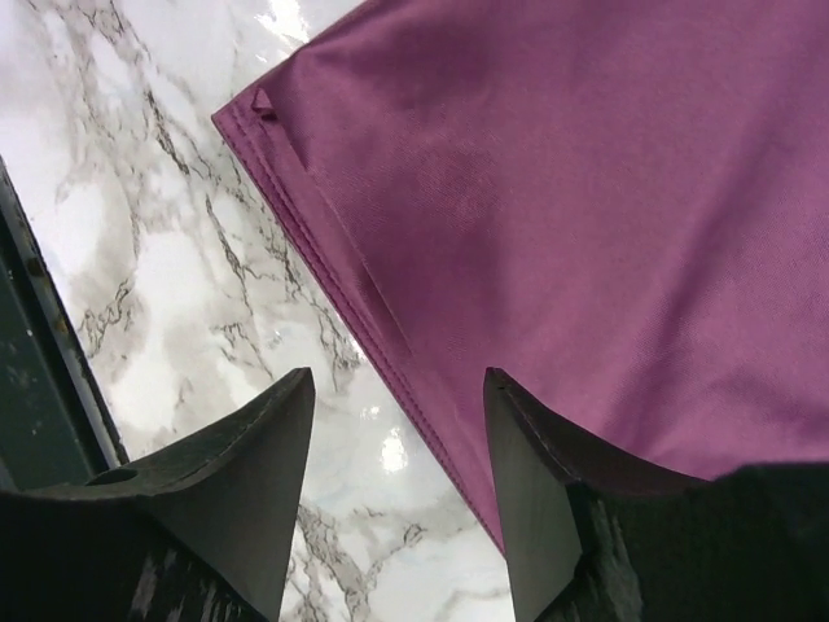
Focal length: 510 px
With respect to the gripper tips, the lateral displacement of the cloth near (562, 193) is 57 millimeters to the right.
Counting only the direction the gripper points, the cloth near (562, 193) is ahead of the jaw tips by 65 millimeters.
